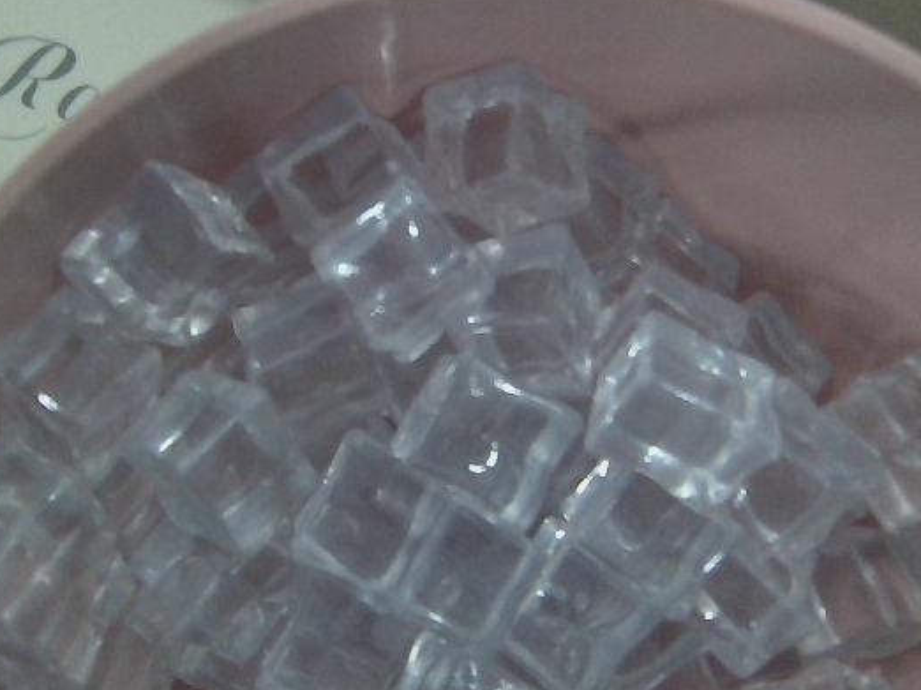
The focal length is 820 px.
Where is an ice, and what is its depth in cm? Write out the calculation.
Location: (505, 136)
Edge pixels: (502, 64), (509, 230)
Size in the image = sqrt((509 - 502)^2 + (230 - 64)^2) = 166 px
Actual size: about 2.8 cm
Distance from the camera = focal length * actual size / size in the image = 820 * 2.8 / 166 = 13.8 cm
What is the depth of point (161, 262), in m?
0.133
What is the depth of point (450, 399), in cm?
14.1
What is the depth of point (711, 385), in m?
0.139
